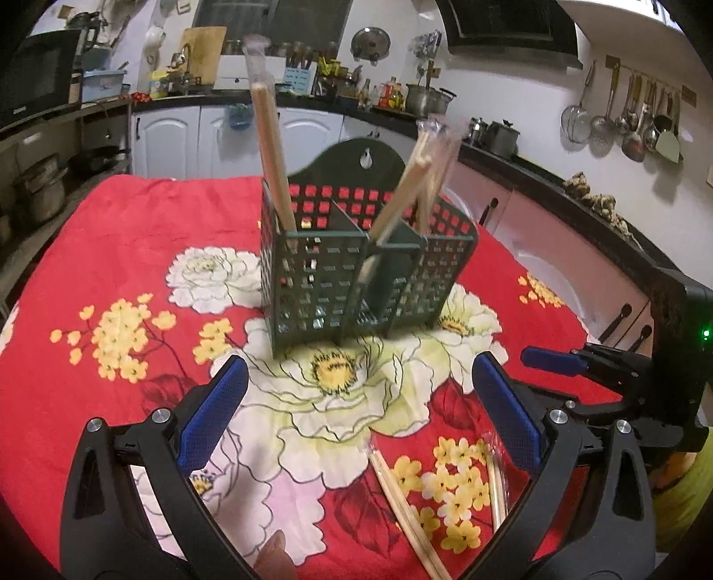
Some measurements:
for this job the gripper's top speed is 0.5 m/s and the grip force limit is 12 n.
how far past the dark green perforated utensil caddy at pixel column 356, row 267 is point column 433, row 375, depth-wise
[millimeters] Digits only.
30
distance from camera to the red floral cloth at pixel column 133, row 232, in millimeters? Digits only.
274
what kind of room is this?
a home kitchen
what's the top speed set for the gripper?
the gripper's top speed is set to 0.5 m/s.
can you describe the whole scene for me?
a black gripper with blue pads reaches over a table covered in a red floral cloth, where a dark green perforated caddy holds chopsticks in clear wrapping. more chopsticks lie on the cloth near the gripper. behind the table there's a kitchen with white cabinets, a dark countertop, pots and hanging utensils.
What's the 3D distance the red floral cloth at pixel column 133, row 232 to point column 170, row 301, in millimeters? Digits only.
162
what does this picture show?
it shows a two-jawed gripper over a flowery red tablecloth, with a green caddy of wrapped chopsticks in front of it and kitchen counters behind.
What's the difference between how far point column 357, row 80 is and how far point column 556, row 214 is from the camera, in millimeters? Digits only.
1202
